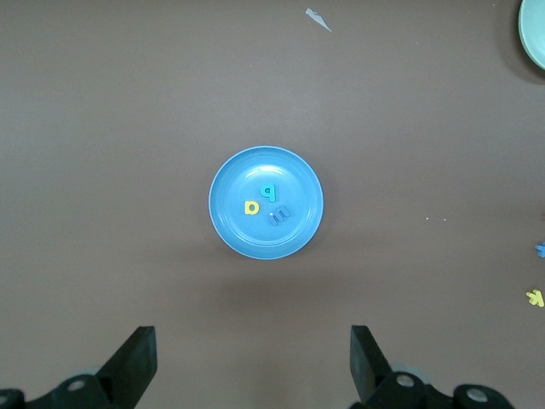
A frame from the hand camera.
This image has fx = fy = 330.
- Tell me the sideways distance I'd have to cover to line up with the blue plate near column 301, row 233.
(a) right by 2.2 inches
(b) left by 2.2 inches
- a
